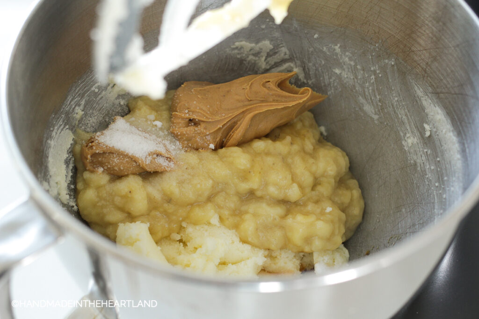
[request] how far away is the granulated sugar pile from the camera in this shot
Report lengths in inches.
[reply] 13.2
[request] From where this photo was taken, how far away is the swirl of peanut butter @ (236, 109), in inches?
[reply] 13.9
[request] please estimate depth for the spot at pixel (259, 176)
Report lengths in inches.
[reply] 13.5
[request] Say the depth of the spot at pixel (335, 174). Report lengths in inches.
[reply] 14.3
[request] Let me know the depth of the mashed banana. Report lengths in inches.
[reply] 13.6
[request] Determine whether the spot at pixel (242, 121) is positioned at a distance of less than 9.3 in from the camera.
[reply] no
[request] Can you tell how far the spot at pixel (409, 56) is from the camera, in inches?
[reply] 13.3
